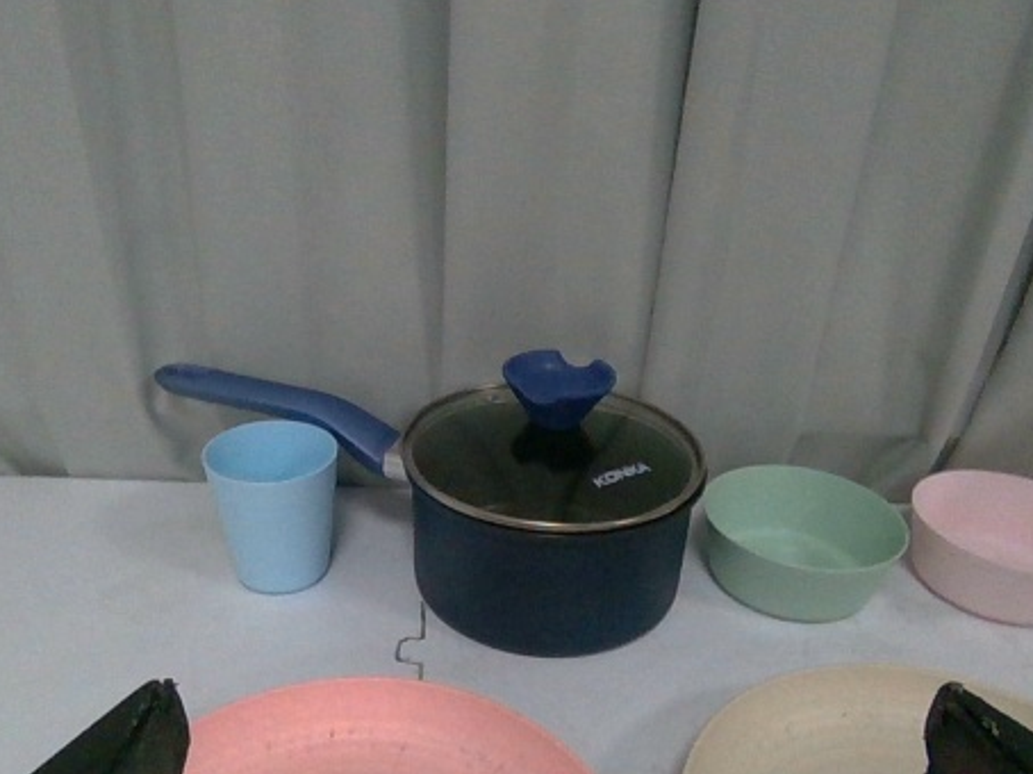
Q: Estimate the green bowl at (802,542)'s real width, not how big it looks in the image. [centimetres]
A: 11.7
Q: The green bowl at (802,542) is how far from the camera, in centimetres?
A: 60.3
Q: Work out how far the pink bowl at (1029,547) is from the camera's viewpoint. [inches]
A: 23.5
